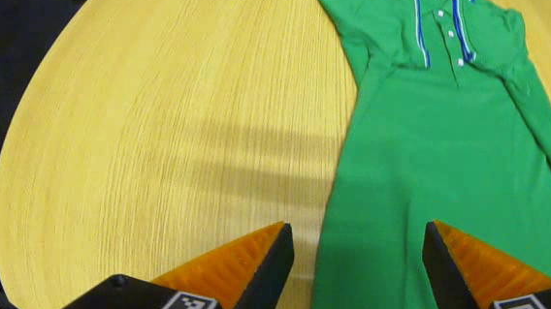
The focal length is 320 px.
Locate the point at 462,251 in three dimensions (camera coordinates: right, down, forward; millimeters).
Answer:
(73, 50, 107)

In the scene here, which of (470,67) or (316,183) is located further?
(470,67)

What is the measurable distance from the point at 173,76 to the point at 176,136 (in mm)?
81

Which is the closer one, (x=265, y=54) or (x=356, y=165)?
(x=356, y=165)

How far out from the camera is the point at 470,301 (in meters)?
0.08

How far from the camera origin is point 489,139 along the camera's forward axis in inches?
9.84

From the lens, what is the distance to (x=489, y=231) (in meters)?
0.21

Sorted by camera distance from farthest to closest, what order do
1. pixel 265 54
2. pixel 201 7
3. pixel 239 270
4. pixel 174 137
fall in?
pixel 201 7
pixel 265 54
pixel 174 137
pixel 239 270

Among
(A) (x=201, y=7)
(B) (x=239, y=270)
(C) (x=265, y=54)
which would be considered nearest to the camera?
(B) (x=239, y=270)

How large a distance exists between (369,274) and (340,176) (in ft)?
0.31

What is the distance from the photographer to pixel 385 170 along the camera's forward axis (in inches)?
9.76

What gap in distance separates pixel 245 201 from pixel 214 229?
3.6cm

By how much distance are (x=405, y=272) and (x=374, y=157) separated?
114mm

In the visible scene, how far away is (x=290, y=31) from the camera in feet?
1.09

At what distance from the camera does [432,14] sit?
0.34 m

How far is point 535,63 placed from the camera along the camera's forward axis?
11.54 inches

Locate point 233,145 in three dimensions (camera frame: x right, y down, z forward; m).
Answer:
(-0.037, -0.008, 0.270)

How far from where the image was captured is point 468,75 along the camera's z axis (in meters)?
0.29

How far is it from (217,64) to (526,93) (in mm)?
350

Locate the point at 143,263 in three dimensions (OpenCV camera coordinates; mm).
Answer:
(-116, 105, 229)

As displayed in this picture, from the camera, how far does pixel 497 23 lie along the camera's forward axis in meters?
0.32

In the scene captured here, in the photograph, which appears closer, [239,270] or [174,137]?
[239,270]

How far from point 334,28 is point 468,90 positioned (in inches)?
6.97
